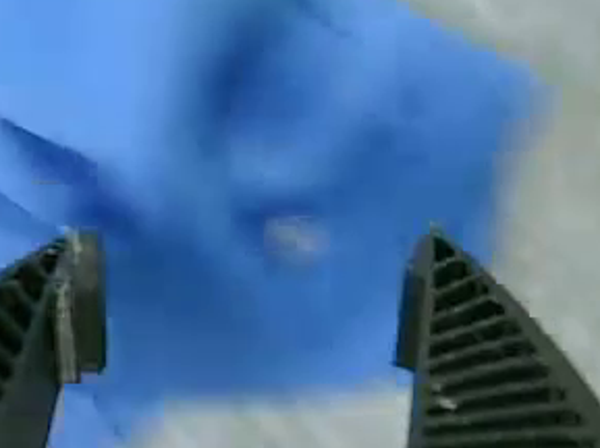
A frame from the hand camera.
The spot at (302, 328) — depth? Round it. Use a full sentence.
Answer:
From the viewpoint of this photo, the spot at (302, 328) is 0.20 metres away.
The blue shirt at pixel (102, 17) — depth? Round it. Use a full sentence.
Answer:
From the viewpoint of this photo, the blue shirt at pixel (102, 17) is 0.17 metres away.
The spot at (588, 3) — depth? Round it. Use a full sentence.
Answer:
From the viewpoint of this photo, the spot at (588, 3) is 0.21 metres away.
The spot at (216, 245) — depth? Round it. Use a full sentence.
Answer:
From the viewpoint of this photo, the spot at (216, 245) is 0.19 metres away.
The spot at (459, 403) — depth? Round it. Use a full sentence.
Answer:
From the viewpoint of this photo, the spot at (459, 403) is 0.10 metres away.
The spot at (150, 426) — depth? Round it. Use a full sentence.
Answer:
From the viewpoint of this photo, the spot at (150, 426) is 0.21 metres away.
